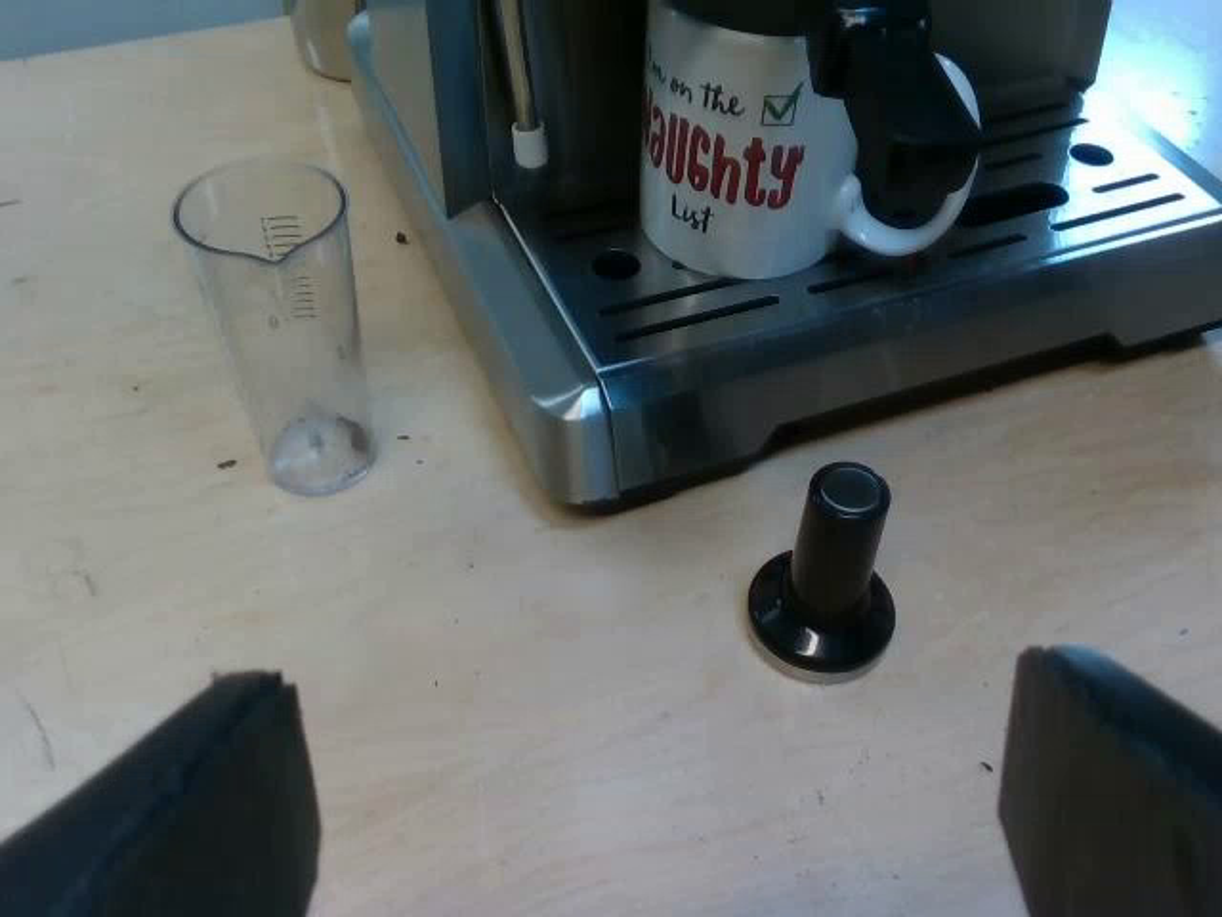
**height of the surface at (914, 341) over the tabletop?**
approximately 4.5 cm

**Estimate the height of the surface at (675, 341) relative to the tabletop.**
approximately 5.7 cm

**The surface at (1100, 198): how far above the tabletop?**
approximately 5.7 cm

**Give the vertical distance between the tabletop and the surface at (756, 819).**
approximately 0.0 cm

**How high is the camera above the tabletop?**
approximately 32.3 cm

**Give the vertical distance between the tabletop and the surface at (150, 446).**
approximately 0.0 cm

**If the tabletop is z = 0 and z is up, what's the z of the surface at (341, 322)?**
approximately 7.5 cm

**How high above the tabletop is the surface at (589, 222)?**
approximately 5.7 cm

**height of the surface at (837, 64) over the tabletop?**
approximately 18.7 cm

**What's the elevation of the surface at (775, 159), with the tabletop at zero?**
approximately 10.9 cm

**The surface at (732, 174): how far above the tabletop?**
approximately 10.2 cm

